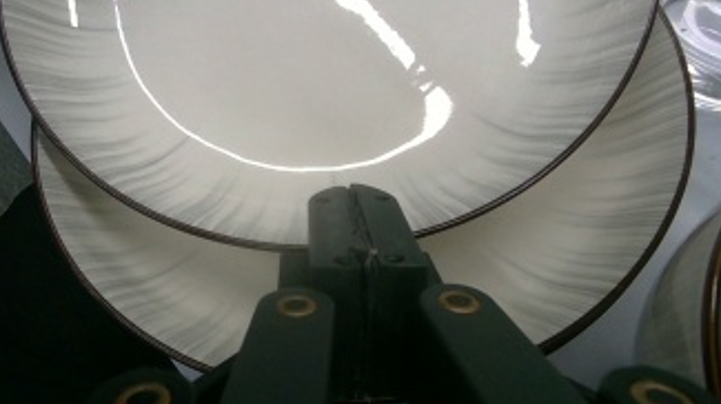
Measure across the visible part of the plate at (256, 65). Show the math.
Physical size ≈ 16.1 cm
Opposite edges: (21, 86), (624, 86)
Size in pixels = 624 - 21 = 603 px
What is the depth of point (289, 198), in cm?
14.6
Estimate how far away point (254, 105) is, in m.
0.164
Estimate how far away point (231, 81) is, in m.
0.166
